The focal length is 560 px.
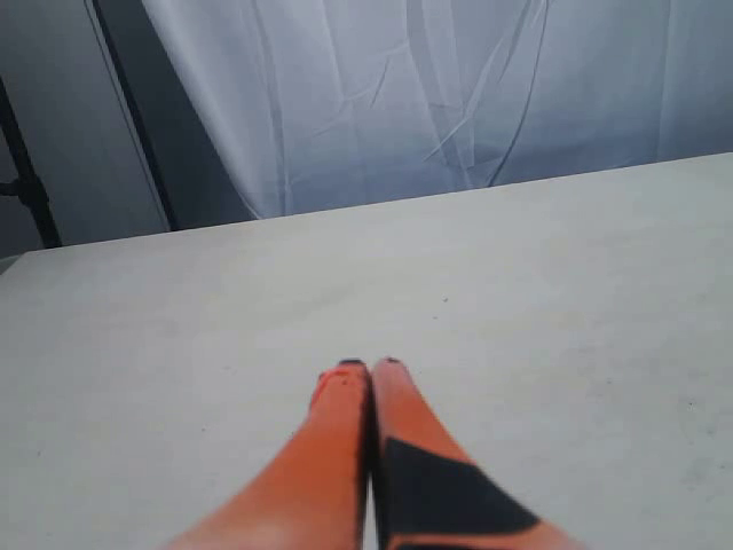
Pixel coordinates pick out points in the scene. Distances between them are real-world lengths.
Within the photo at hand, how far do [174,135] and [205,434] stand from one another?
2.498ft

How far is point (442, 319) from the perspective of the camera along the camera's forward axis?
0.466 metres

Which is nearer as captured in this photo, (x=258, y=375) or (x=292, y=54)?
(x=258, y=375)

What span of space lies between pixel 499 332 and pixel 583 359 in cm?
6.4

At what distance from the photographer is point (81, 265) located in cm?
65.9

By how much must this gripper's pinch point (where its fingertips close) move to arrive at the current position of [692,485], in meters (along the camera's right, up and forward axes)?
(0.174, -0.094, 0.185)

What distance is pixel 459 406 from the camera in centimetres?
37.9

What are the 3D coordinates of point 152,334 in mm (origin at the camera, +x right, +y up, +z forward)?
(-190, -76, 508)

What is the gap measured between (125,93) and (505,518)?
106.8cm

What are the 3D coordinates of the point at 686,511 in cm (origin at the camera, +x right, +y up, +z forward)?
(16.5, -13.5, 29.2)

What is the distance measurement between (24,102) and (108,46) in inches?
7.12

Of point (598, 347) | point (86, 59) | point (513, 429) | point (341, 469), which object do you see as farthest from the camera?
point (86, 59)

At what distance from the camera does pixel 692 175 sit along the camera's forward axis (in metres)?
0.644

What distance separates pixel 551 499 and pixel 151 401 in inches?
11.32

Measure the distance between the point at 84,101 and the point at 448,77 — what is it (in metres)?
0.661

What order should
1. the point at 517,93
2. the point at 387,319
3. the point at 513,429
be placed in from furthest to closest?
the point at 517,93, the point at 387,319, the point at 513,429

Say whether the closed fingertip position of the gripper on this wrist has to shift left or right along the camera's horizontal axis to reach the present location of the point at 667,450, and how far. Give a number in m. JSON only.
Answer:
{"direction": "right", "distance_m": 0.171}

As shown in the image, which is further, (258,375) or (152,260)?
(152,260)

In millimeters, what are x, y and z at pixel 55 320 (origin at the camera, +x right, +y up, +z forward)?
(-301, -69, 555)

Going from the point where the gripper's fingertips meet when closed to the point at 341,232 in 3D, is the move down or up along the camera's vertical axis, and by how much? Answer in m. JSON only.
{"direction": "up", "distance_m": 0.052}

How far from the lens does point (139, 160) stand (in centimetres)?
105.2

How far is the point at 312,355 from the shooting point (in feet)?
1.470

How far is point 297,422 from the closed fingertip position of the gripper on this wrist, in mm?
284

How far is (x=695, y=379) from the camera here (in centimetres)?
37.1

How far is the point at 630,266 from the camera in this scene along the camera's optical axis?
0.498 metres

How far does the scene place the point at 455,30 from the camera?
0.685m

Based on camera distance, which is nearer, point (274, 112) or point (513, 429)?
point (513, 429)
